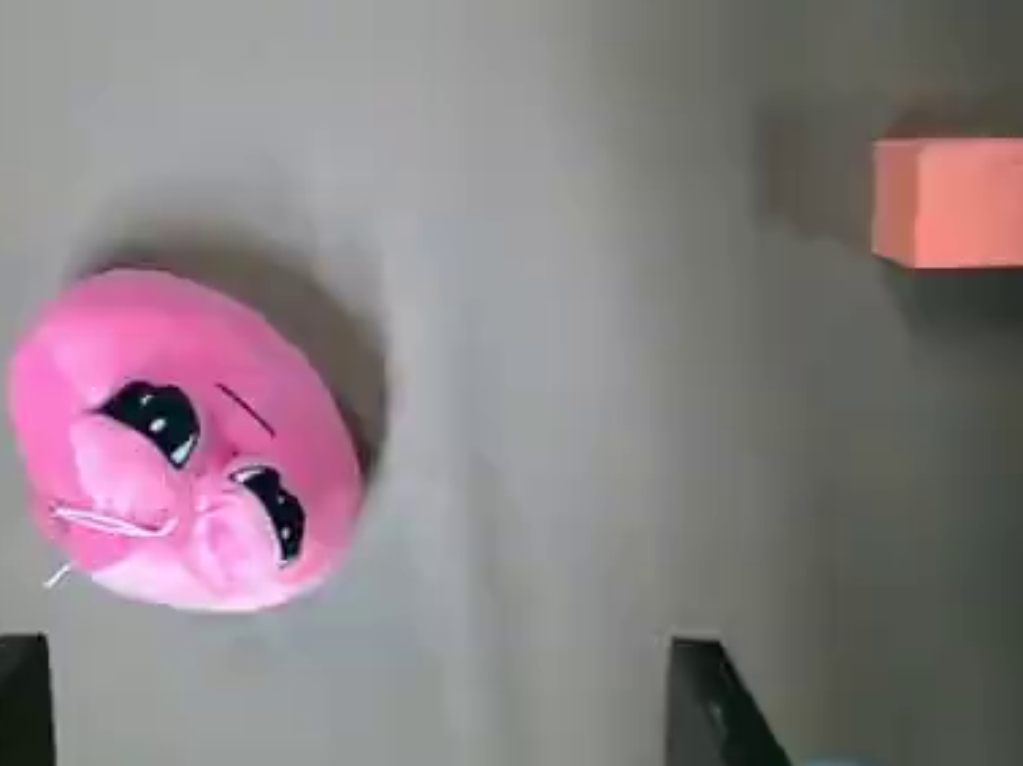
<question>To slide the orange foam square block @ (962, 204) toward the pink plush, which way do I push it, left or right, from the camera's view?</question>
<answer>Left</answer>
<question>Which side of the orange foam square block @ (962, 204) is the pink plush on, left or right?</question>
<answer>Left</answer>
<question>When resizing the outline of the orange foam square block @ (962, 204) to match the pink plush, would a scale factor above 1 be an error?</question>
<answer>No</answer>
